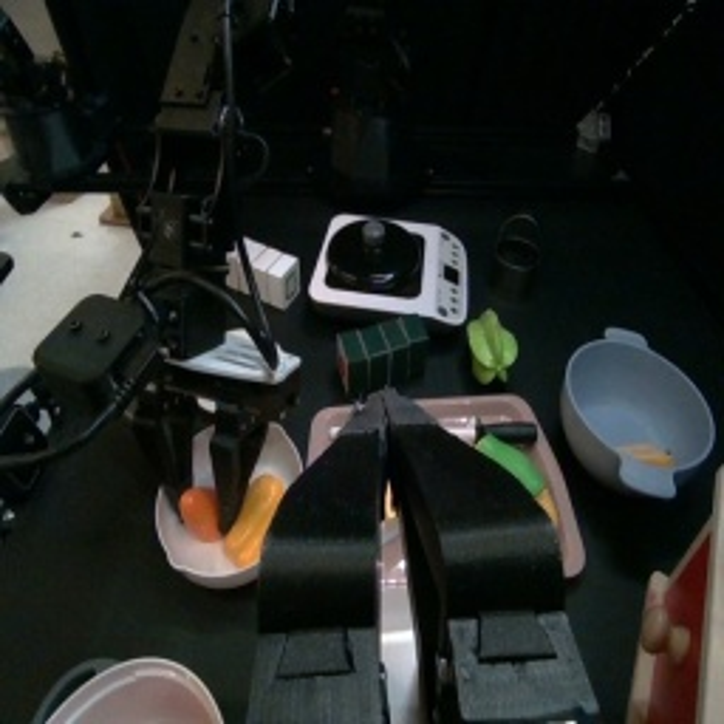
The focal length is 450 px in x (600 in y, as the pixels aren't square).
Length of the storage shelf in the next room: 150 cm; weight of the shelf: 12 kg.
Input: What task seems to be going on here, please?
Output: Robot arms handling toy food
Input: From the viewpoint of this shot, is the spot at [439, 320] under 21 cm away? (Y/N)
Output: N
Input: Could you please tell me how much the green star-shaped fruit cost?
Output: Sorry, the photo can't show that.
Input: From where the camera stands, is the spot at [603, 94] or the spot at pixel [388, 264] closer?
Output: spot at pixel [388, 264]
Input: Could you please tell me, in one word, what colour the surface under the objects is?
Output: Black
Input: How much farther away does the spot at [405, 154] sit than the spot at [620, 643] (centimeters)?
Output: 39.9
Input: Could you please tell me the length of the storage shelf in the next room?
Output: It is 150 cm.
